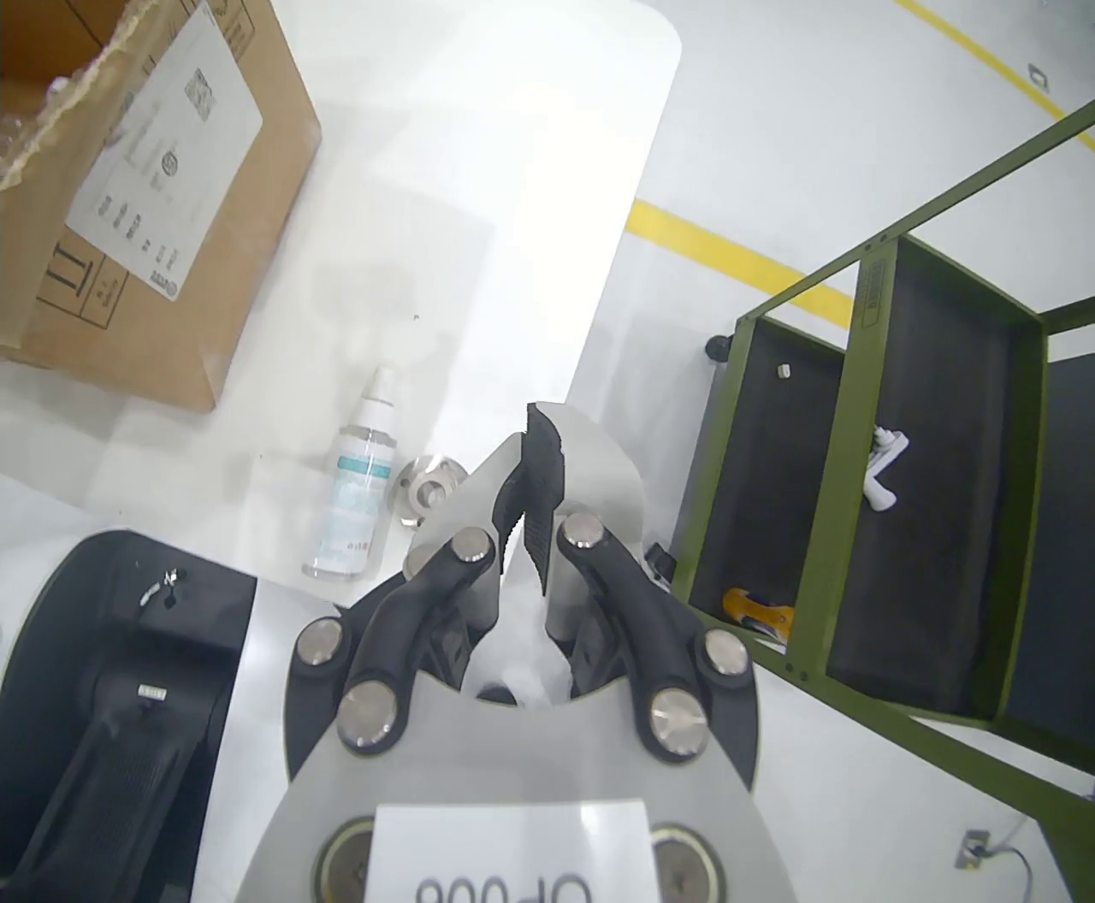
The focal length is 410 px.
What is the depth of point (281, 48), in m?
0.229
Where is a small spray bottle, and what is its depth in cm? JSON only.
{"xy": [355, 494], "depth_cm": 25.8}
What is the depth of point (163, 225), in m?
0.189
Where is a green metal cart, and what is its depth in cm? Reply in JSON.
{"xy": [897, 512], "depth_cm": 57.9}
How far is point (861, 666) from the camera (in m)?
0.550
